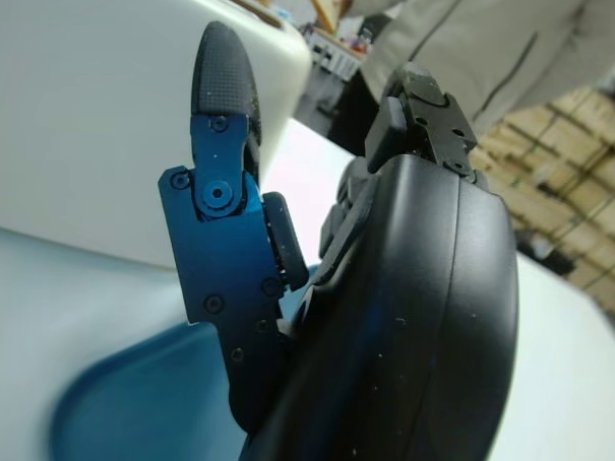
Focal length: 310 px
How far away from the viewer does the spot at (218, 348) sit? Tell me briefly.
Approximately 7.6 inches.
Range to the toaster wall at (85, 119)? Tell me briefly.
5.5 inches from the camera.
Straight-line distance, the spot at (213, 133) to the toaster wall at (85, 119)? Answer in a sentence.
It's about 4.2 inches.
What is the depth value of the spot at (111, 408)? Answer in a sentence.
The spot at (111, 408) sits about 5.9 inches away.
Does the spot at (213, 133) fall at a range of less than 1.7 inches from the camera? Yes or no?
No
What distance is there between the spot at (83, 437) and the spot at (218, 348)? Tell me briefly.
Best guess: 3.0 inches.
